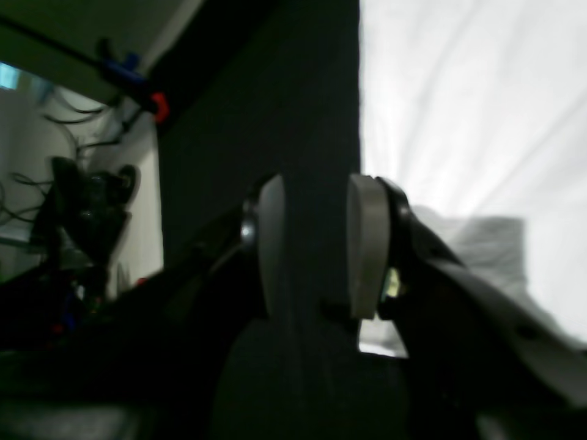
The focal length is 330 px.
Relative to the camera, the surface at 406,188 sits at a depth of 0.230 m.
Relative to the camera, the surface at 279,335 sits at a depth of 0.300 m.
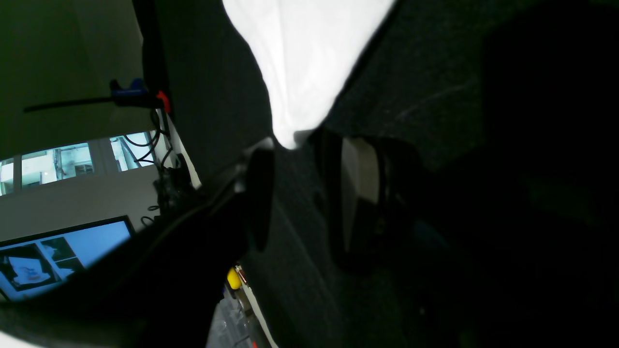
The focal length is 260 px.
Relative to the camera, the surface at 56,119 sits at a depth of 0.575 m.
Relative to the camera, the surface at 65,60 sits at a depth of 0.527 m.
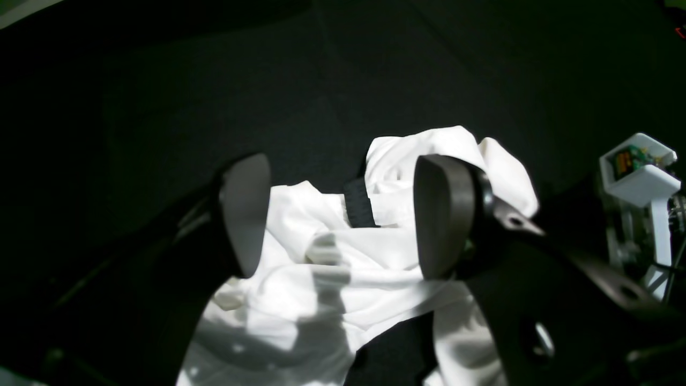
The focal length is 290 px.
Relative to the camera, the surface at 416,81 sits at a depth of 0.400 m.
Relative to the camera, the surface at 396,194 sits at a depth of 0.298 m.
